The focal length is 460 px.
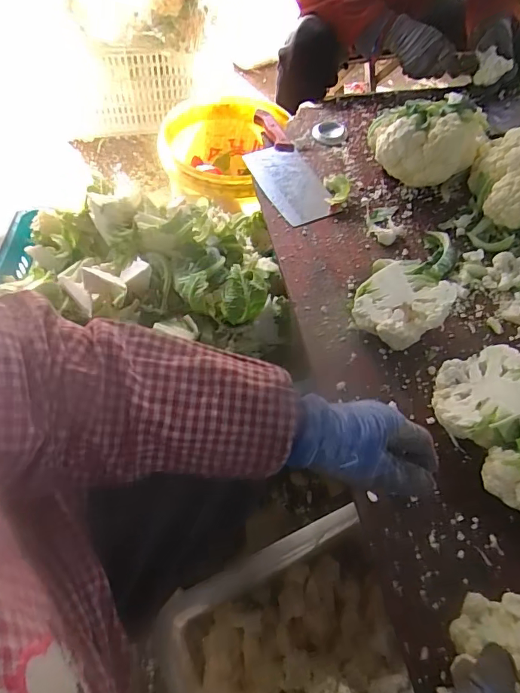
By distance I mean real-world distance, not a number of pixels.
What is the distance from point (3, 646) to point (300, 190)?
2.248 ft

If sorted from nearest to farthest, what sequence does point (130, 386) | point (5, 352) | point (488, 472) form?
point (5, 352), point (130, 386), point (488, 472)

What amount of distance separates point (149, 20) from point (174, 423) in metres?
1.06

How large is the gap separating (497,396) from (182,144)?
0.84 metres

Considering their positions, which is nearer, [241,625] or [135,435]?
[135,435]

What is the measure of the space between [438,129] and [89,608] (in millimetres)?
682

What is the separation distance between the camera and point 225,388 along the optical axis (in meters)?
0.32

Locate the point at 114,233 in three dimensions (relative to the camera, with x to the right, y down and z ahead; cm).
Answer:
(-21.0, -16.2, 66.1)

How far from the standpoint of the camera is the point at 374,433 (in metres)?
0.34

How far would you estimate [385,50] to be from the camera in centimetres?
107.8

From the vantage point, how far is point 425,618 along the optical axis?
1.358ft

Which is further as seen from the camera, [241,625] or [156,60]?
[156,60]

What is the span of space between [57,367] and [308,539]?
365 mm

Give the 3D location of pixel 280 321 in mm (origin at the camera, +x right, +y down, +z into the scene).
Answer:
(29, -35, 638)

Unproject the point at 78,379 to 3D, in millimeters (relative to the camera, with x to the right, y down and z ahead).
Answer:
(-122, 22, 308)

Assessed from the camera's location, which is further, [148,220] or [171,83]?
[171,83]

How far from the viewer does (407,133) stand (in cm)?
65.4

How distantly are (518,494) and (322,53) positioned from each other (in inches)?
41.56

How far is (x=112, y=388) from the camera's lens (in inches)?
12.48

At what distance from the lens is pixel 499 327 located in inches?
23.14

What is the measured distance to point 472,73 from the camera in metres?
0.80

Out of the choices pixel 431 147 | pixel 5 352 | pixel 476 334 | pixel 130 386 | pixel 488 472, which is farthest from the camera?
pixel 431 147

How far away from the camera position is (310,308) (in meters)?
0.60
